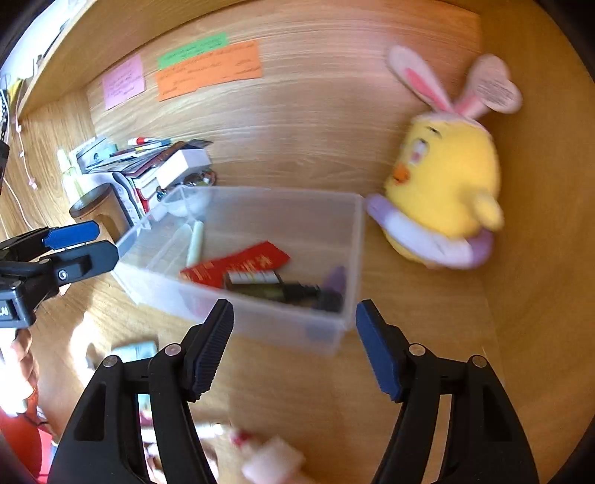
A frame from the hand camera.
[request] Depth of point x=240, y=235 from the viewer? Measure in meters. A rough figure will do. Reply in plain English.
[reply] The distance between the lens and point x=240, y=235 is 0.33 meters.
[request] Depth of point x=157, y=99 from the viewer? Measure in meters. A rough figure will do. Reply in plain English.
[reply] The distance between the lens and point x=157, y=99 is 0.31 meters.
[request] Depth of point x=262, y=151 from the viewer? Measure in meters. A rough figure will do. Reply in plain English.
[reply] The distance between the lens and point x=262, y=151 is 0.35 meters.
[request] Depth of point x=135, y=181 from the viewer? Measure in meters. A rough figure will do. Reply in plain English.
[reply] The distance between the lens and point x=135, y=181 is 0.31 meters.
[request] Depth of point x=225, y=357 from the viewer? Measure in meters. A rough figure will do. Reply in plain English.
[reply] The distance between the lens and point x=225, y=357 is 0.19 meters.
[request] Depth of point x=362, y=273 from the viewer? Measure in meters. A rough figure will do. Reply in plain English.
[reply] The distance between the lens and point x=362, y=273 is 0.26 meters.
